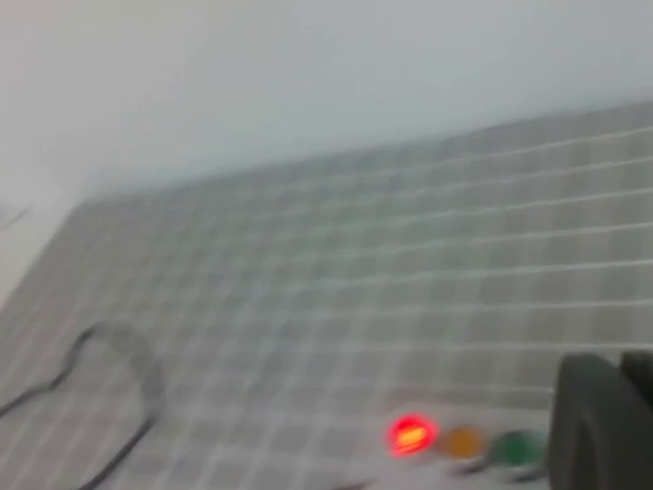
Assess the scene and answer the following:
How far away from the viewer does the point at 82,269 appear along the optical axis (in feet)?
3.33

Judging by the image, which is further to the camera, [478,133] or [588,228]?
[478,133]

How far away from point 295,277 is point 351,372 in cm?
15.5

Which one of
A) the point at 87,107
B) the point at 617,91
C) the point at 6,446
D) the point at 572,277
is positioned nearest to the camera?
the point at 572,277

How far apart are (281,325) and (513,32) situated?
1.058 feet

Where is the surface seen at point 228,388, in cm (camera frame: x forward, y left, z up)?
(69.4, 8.5, -12.5)

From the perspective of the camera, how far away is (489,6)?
68.9 centimetres

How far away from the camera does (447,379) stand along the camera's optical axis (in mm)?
578

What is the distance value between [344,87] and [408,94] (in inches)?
2.58

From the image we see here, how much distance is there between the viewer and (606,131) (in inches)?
27.17

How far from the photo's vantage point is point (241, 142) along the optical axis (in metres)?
0.92

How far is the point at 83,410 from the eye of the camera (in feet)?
2.58

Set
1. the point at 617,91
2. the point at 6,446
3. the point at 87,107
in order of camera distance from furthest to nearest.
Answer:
the point at 87,107 → the point at 6,446 → the point at 617,91

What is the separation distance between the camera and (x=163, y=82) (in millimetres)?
886

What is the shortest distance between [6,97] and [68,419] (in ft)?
1.42

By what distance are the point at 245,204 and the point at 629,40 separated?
433 mm

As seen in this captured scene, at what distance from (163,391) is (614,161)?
17.26 inches

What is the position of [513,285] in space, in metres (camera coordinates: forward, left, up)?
(0.612, -0.140, -0.031)

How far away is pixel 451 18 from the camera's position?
0.71 m

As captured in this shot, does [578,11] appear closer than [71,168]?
Yes

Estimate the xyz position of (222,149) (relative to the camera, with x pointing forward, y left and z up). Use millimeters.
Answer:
(936, 120, 111)

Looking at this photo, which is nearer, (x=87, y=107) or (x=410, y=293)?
(x=410, y=293)

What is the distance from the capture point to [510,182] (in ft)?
2.31
